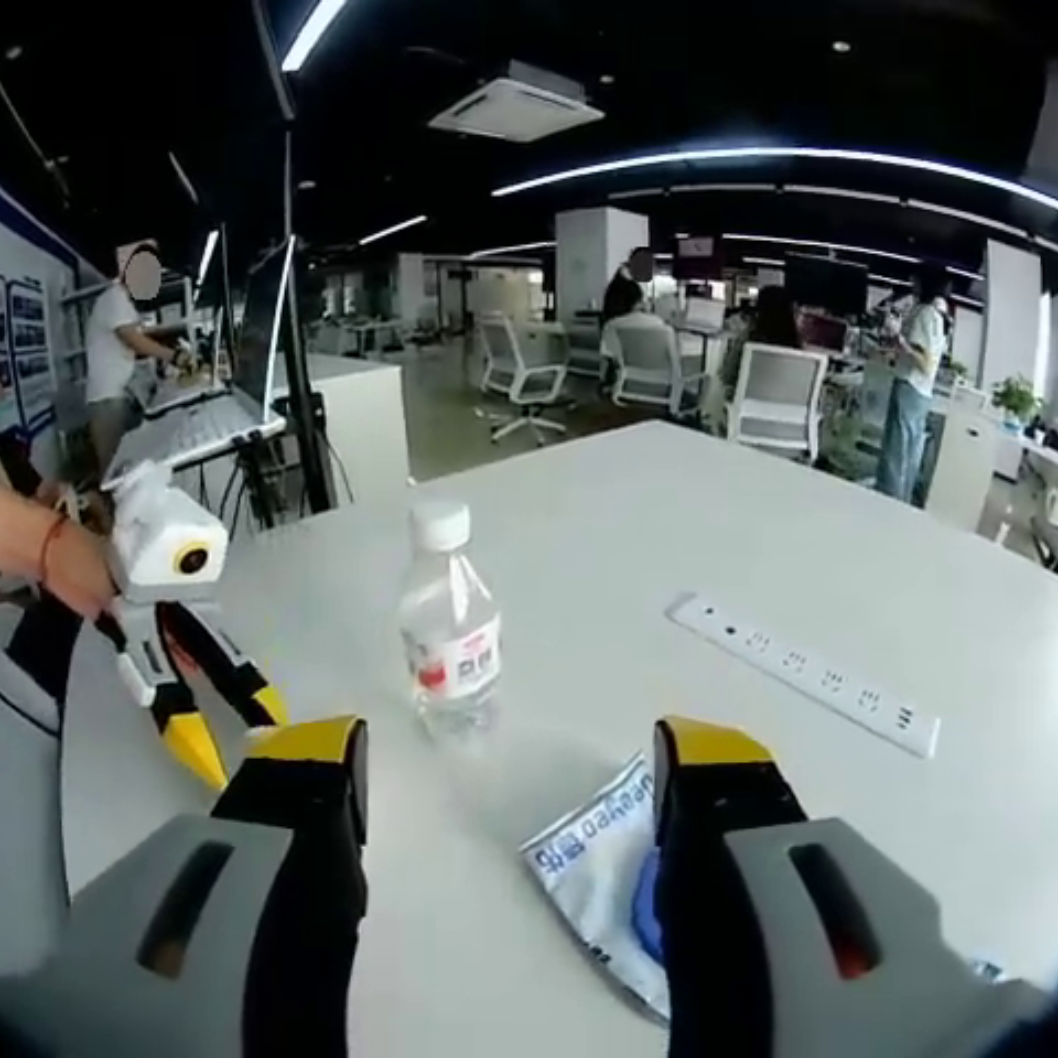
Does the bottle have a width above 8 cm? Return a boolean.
False
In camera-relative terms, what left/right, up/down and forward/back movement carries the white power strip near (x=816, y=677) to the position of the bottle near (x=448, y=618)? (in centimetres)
Left by 30.4 cm, up by 8.8 cm, back by 7.7 cm
